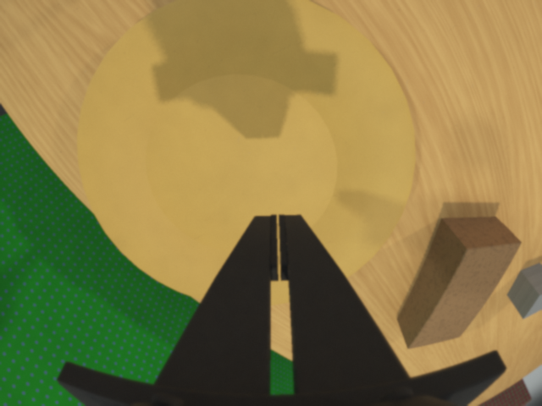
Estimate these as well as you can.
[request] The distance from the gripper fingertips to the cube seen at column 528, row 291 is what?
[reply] Roughly 33.4 cm.
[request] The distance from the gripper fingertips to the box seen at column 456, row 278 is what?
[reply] Roughly 15.2 cm.
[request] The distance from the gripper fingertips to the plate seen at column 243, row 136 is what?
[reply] Roughly 6.4 cm.
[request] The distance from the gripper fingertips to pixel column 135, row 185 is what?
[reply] Roughly 10.7 cm.
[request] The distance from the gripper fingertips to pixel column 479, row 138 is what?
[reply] Roughly 16.1 cm.
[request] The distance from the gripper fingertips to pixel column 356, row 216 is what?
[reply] Roughly 7.9 cm.
